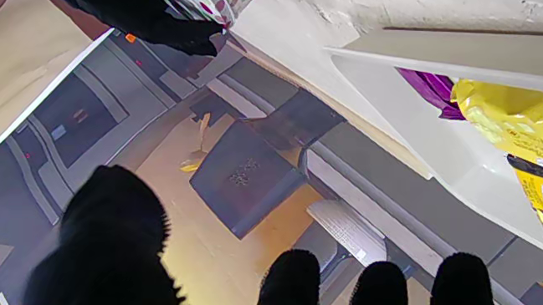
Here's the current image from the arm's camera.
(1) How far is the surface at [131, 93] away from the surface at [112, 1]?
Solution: 643 mm
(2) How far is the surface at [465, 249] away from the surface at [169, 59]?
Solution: 727 mm
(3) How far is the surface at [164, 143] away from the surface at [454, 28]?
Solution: 692 mm
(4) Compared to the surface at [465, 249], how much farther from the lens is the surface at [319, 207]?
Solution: 127 mm
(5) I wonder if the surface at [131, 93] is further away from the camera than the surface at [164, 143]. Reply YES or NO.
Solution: YES
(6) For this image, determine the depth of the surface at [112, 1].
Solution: 392 mm
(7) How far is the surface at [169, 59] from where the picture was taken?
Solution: 1008 mm
